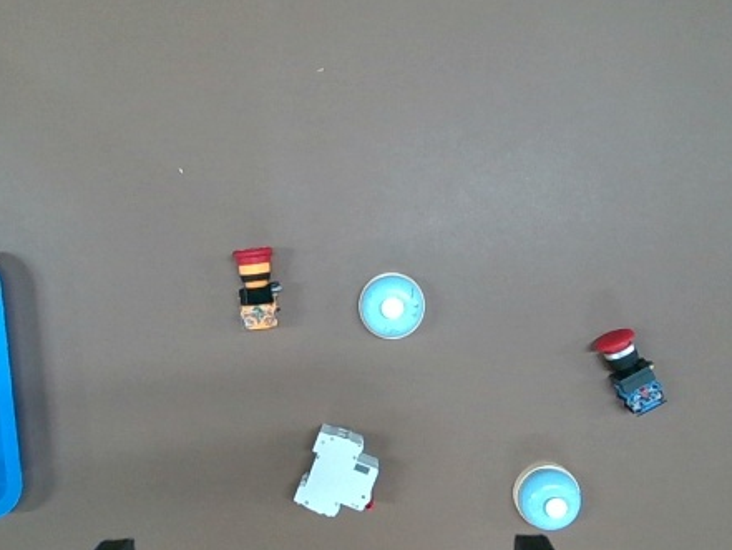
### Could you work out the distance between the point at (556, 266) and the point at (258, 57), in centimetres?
35.4

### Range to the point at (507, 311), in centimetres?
63.2

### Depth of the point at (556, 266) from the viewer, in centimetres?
63.0

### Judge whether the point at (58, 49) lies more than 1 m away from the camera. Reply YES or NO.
NO

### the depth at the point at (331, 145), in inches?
24.9

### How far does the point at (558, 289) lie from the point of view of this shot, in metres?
0.630

